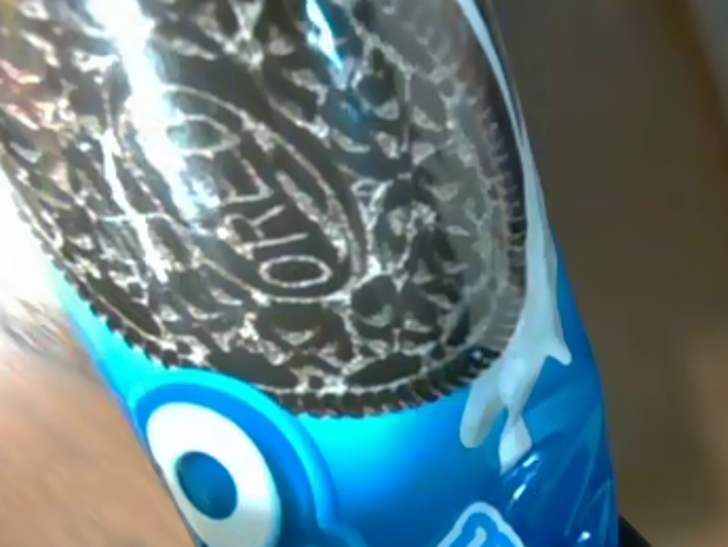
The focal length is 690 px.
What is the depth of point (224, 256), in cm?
5.4
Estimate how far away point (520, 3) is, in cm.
10.5
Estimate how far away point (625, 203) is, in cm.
12.1
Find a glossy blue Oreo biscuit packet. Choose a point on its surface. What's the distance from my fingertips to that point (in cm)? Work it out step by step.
Where the fingertips would meet: at (414, 543), depth ≈ 9.5 cm
Glossy blue Oreo biscuit packet: at (226, 77), depth ≈ 5.1 cm
Forward = object depth - fingertip depth = 5.1 - 9.5 = -4.4 cm
Right of the fingertips ≈ -1.3 cm
Down from the fingertips ≈ -5.0 cm
Distance = sqrt(forward^2 + right^2 + down^2) = sqrt((-4.4)^2 + (-1.3)^2 + (-5.0)^2) = 6.8 cm
